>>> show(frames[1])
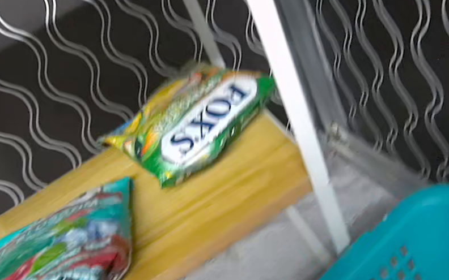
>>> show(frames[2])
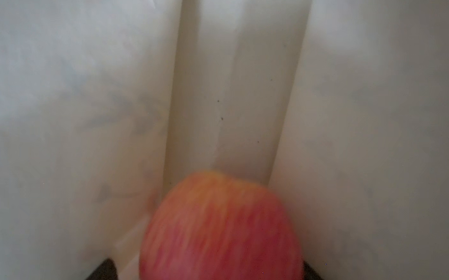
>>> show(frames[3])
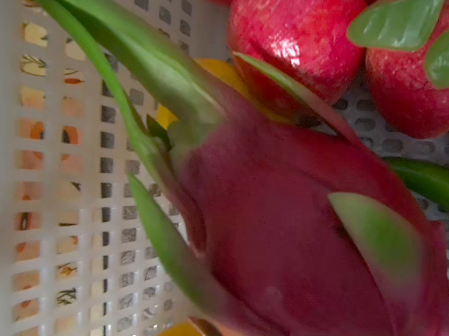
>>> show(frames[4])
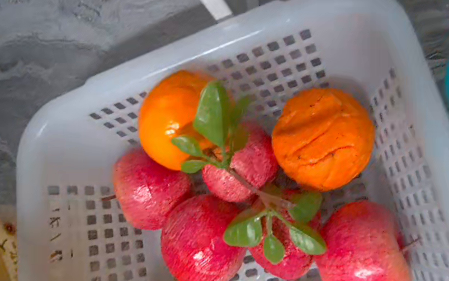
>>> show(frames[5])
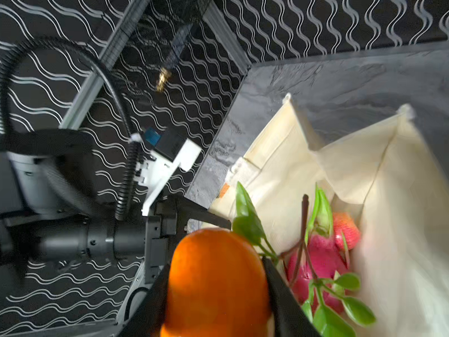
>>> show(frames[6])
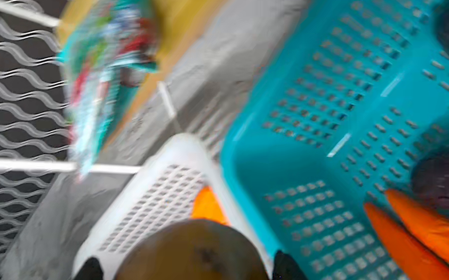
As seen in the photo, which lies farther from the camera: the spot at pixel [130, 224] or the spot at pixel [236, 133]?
spot at pixel [130, 224]

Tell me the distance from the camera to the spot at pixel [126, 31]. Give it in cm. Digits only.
22.7

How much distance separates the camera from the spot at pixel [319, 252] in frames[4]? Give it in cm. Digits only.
22.2

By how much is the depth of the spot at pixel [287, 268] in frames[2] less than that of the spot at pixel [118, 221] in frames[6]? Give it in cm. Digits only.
30.6

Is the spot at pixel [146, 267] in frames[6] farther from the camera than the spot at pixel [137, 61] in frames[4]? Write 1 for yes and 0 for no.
0

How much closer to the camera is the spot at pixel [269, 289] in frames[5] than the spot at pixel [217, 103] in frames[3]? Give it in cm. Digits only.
3.0

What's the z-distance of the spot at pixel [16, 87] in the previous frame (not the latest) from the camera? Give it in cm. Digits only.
36.3

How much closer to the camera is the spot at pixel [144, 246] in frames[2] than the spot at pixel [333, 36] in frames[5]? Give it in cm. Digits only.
42.8

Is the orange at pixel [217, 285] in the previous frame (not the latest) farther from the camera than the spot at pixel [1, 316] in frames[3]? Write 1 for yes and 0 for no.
0

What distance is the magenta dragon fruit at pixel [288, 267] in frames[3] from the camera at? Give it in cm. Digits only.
8.9

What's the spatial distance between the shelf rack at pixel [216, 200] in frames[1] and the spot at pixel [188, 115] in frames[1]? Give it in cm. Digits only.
7.5

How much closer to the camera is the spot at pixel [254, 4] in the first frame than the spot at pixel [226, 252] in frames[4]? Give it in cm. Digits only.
7.2

